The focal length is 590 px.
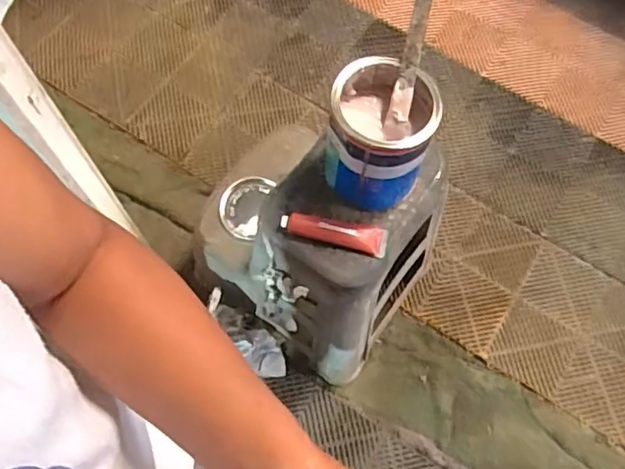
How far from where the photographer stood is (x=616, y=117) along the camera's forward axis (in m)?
1.796

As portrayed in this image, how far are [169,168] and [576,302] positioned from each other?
116.8 cm

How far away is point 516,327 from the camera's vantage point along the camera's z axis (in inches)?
60.21

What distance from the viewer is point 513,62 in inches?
73.11

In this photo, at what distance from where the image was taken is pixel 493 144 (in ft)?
5.767

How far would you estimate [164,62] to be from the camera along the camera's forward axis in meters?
1.880

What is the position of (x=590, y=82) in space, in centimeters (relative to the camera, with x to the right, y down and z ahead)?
(87.8, -48.0, 184.0)

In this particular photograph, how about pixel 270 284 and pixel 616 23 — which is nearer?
pixel 270 284

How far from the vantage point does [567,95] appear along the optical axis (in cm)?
182.1

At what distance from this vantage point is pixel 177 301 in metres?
0.395

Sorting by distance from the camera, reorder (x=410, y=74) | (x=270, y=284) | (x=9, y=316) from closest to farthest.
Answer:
(x=9, y=316) < (x=410, y=74) < (x=270, y=284)

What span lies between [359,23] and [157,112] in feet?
2.234

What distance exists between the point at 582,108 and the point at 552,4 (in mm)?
434

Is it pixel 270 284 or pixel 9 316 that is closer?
pixel 9 316

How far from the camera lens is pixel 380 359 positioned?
1.479 metres

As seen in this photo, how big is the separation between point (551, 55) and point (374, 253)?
1281mm

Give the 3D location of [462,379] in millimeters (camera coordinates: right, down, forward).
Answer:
(378, 366, 1482)

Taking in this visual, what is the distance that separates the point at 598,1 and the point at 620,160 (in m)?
0.627

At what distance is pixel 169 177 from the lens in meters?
1.658

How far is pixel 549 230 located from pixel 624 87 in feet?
1.939

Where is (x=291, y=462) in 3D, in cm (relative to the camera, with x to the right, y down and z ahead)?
(-1.2, 13.6, 35.6)

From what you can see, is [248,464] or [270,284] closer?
[248,464]

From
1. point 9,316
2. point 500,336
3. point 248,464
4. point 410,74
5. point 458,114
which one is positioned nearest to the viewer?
point 9,316
